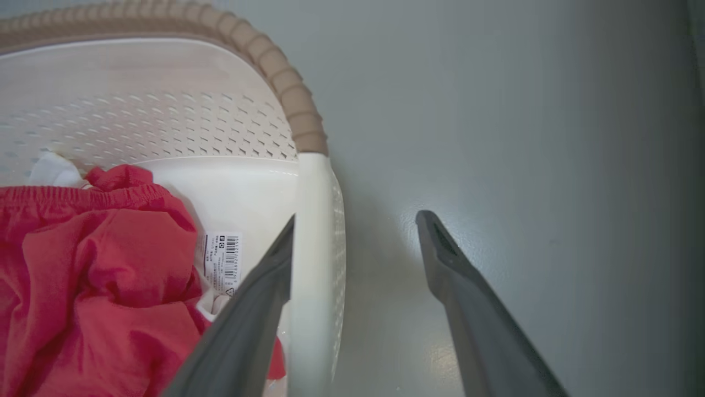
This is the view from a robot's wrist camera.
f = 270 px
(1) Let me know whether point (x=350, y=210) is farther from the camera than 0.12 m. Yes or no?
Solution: Yes.
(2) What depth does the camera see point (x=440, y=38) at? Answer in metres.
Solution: It's roughly 0.270 m from the lens.
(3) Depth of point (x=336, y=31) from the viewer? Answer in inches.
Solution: About 11.5 in.
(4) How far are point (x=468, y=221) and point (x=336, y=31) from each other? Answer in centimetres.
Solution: It comes to 24.2 cm.
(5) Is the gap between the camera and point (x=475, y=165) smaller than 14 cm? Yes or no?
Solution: No.
